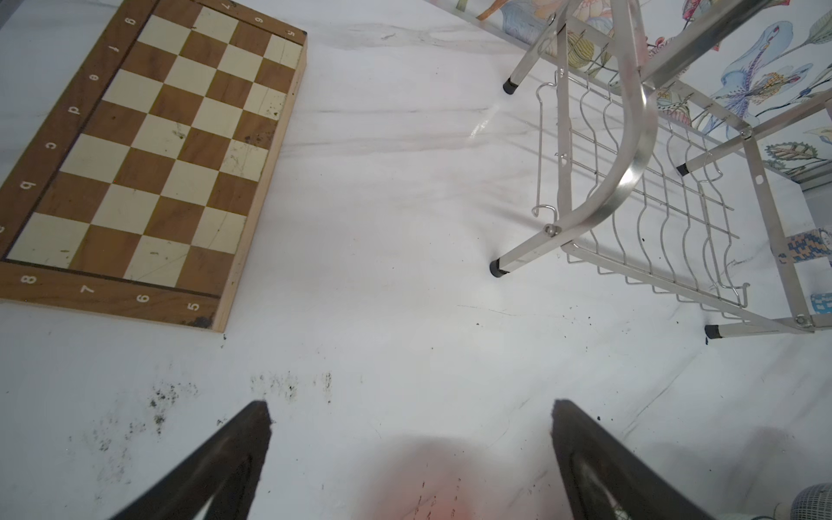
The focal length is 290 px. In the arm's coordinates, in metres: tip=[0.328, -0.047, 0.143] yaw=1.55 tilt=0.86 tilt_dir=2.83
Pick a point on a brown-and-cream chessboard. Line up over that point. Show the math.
Brown-and-cream chessboard: pixel (134, 190)
Spot straight below the gripper: (354, 389)
Error right in the picture ≈ -0.146 m
Error up in the picture ≈ 0.110 m
Picture right, in the arm's axes = (cos(yaw), sin(yaw)) = (cos(1.55), sin(1.55)) = (0.021, 1.000)
Picture up, in the arm's axes = (-sin(yaw), cos(yaw)) = (-1.000, 0.021)
Move = error right × picture right + error up × picture up = -0.146 × (0.021, 1.000) + 0.110 × (-1.000, 0.021) = (-0.113, -0.144) m
Goal = tip + move = (0.328, -0.047) + (-0.113, -0.144) = (0.215, -0.191) m
Length of the move = √((-0.113)² + (-0.144)²) = 0.183 m
Lined up to begin with (within 0.02 m)? 0.183 ≥ 0.02, so no
